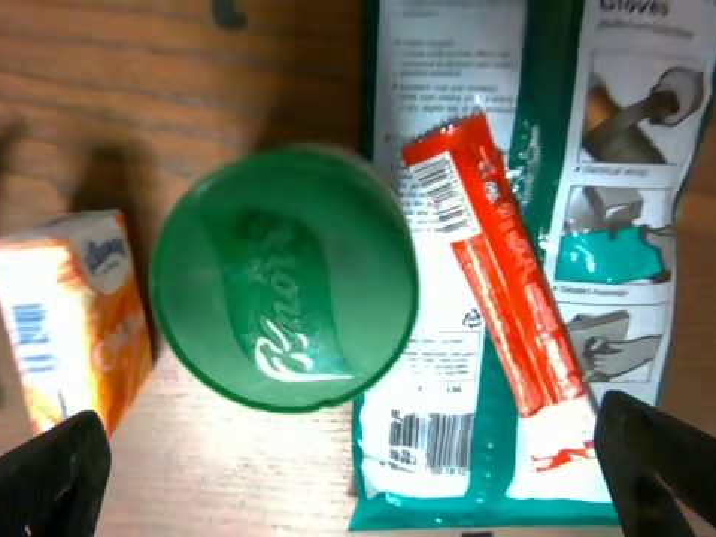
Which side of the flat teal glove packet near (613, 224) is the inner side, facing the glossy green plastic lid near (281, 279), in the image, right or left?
left
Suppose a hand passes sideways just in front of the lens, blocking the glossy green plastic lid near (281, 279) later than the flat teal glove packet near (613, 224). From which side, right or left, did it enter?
right
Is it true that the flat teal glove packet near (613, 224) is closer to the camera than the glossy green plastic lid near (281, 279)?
no
